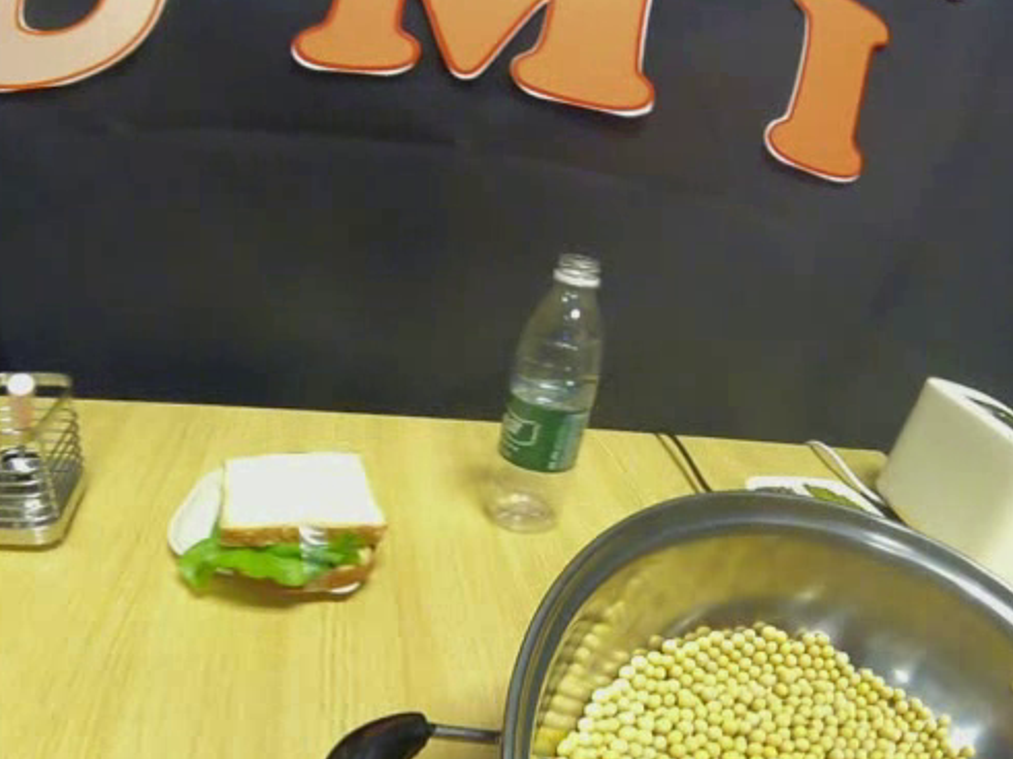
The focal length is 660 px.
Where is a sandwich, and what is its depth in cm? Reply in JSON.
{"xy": [298, 531], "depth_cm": 38.8}
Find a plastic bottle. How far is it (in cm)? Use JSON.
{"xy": [564, 335], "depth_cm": 42.4}
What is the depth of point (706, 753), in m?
0.17
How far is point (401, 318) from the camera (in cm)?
64.5
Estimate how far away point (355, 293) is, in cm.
62.9
